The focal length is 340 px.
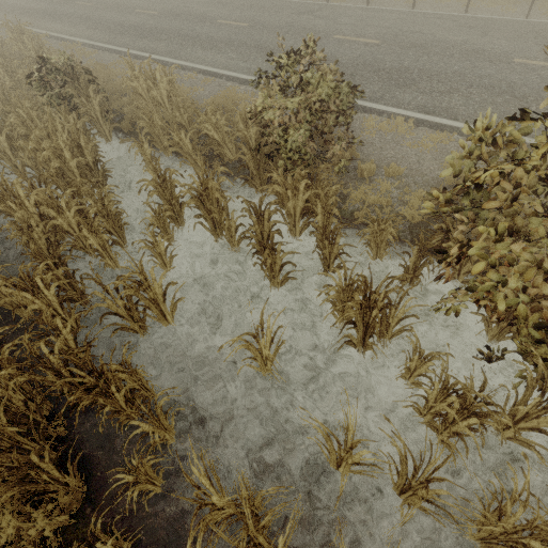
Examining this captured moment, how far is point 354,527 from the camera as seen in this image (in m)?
4.22

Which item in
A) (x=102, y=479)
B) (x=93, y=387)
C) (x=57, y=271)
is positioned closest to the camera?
(x=93, y=387)

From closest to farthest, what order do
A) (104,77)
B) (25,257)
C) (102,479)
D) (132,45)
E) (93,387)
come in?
(93,387) < (102,479) < (25,257) < (104,77) < (132,45)

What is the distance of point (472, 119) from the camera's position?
8.13 meters

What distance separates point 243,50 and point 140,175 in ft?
22.4

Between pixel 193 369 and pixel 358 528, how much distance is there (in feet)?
10.2

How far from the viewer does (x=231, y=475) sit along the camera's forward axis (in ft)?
15.3

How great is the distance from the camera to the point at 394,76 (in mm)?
9749

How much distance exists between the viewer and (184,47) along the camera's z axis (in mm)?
13213

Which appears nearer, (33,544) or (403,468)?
(403,468)

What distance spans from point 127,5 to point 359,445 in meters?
23.1

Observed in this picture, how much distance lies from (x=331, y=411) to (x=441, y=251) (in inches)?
107

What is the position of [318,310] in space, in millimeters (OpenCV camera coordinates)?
(798, 636, 6115)

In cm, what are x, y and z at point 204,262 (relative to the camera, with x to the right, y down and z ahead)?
(-144, -25, 707)

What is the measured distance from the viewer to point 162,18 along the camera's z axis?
1569cm

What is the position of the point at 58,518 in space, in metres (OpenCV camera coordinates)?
(-2.49, 2.81, 4.05)

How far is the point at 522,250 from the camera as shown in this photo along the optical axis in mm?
3570

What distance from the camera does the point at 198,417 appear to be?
5163mm

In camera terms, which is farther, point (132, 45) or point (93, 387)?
point (132, 45)

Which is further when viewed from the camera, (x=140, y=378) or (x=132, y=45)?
(x=132, y=45)

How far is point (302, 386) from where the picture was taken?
533 cm

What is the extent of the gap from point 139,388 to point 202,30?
1502cm

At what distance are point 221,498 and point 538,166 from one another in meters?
5.16
